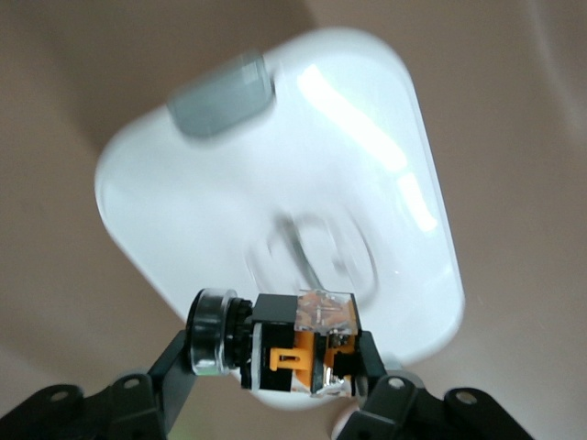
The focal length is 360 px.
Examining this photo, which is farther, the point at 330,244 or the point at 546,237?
the point at 546,237

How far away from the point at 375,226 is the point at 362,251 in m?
0.025

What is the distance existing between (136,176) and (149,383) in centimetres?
15.8

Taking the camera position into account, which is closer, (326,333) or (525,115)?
(326,333)

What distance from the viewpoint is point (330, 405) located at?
2.121ft

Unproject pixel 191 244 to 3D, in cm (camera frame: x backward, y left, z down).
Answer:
(-26.9, 8.0, 1.5)

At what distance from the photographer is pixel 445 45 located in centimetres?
37.5

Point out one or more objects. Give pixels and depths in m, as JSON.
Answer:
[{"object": "orange switch", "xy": [303, 344], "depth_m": 0.134}]

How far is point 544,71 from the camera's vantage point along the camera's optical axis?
408mm

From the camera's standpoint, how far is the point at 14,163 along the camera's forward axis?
14.23 inches

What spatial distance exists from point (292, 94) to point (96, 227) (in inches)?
12.11

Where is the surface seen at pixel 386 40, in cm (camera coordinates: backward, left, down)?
(-36.4, -9.3, -18.9)

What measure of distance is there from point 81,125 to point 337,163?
271 millimetres

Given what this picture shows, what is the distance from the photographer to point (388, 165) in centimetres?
25.9

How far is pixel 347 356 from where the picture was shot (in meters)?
0.135

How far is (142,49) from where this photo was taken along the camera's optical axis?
1.089 ft

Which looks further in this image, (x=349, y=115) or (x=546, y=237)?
(x=546, y=237)

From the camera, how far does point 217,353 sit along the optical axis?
0.442ft
